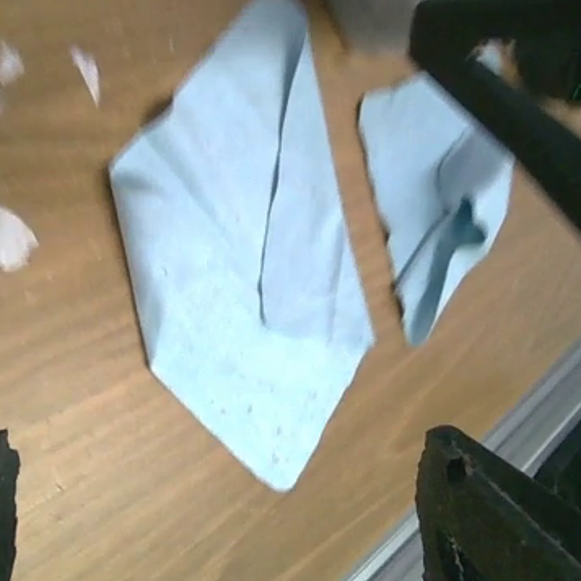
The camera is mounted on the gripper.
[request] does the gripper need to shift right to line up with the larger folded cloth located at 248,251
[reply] yes
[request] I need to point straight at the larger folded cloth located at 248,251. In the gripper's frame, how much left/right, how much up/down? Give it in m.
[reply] right: 0.012 metres; down: 0.028 metres
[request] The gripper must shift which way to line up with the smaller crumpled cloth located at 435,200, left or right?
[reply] right
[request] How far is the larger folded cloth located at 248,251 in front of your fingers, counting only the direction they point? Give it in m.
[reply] about 0.130 metres
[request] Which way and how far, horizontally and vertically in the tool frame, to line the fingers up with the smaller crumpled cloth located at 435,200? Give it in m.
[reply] right: 0.104 metres; down: 0.040 metres
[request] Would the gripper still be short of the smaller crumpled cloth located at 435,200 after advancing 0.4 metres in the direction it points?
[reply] no
